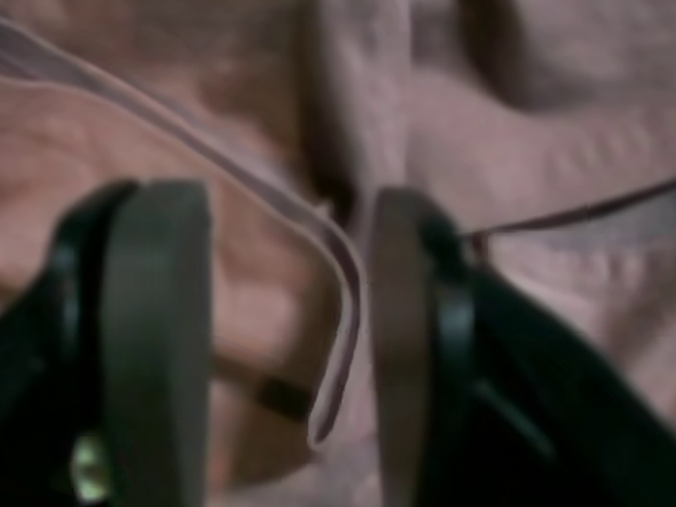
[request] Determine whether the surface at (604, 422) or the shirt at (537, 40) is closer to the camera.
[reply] surface at (604, 422)
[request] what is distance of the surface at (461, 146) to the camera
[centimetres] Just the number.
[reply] 19.6
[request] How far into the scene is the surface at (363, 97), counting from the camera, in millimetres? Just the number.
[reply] 188
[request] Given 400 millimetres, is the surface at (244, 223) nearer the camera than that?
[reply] Yes
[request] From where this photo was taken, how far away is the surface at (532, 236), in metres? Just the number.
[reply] 0.195
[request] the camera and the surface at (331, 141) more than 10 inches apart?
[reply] No
